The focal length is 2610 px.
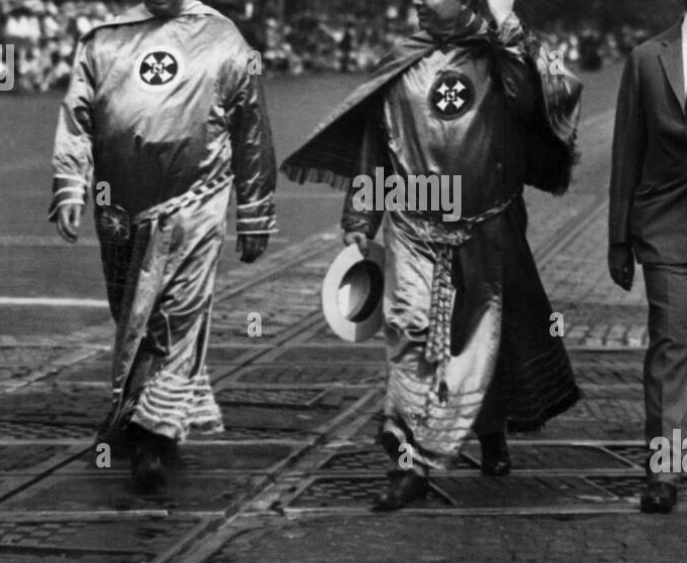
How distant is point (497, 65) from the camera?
26.1 ft

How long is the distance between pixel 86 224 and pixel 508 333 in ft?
38.1

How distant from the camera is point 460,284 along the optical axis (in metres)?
7.96

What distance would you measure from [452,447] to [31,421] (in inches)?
87.4

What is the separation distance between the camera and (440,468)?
809 cm

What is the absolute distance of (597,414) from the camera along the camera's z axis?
386 inches

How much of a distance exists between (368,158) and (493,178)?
411mm

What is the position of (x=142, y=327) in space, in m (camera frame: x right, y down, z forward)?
(-0.63, 0.15, 8.23)

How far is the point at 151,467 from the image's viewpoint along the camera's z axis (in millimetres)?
8026

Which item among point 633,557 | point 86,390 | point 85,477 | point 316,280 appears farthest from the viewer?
point 316,280

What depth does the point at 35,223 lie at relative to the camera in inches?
745

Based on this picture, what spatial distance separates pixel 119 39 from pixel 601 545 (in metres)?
2.35

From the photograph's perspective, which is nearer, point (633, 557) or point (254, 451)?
point (633, 557)

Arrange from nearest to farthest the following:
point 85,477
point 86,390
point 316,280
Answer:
point 85,477
point 86,390
point 316,280

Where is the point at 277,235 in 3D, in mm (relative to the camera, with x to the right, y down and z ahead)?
(-469, -330, 18561)

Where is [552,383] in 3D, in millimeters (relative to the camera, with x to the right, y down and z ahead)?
(660, 321, 8219)

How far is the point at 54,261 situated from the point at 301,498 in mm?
8308

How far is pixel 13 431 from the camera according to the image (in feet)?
30.5

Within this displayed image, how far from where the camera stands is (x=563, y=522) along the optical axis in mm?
7576

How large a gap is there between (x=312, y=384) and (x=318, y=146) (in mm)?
2587

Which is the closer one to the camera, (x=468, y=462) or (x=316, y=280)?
(x=468, y=462)

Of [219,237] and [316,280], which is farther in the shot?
[316,280]

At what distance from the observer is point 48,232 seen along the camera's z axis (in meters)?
18.2
